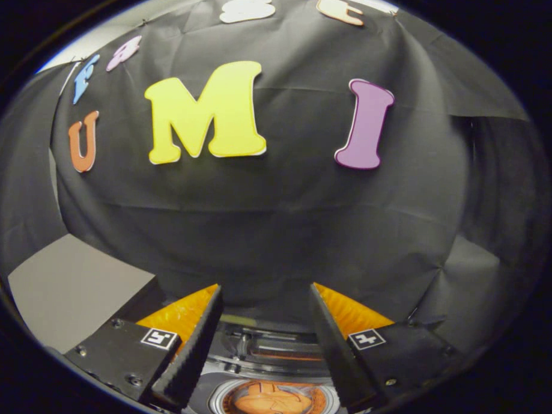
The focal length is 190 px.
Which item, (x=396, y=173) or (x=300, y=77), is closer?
(x=300, y=77)

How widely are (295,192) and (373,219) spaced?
23.4 centimetres

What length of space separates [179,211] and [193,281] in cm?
33.1

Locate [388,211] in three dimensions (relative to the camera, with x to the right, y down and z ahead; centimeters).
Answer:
(30.6, 1.1, 46.4)

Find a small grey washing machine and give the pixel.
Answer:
[215,395]

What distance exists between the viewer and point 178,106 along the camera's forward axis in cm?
40.4

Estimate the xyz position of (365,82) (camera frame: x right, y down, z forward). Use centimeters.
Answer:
(22.7, -35.9, 34.0)

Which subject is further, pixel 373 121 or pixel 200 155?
pixel 200 155

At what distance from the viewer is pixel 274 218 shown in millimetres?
518

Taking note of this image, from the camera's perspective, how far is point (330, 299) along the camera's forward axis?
11.5 cm

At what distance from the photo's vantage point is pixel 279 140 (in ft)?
1.424

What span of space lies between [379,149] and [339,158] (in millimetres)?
114

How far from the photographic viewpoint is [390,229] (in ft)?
1.554

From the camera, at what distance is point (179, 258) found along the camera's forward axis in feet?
1.991

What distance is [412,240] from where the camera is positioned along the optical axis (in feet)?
1.456

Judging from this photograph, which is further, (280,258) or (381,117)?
(280,258)

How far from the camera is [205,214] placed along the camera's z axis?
1.746 ft

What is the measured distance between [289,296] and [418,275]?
1.519 ft
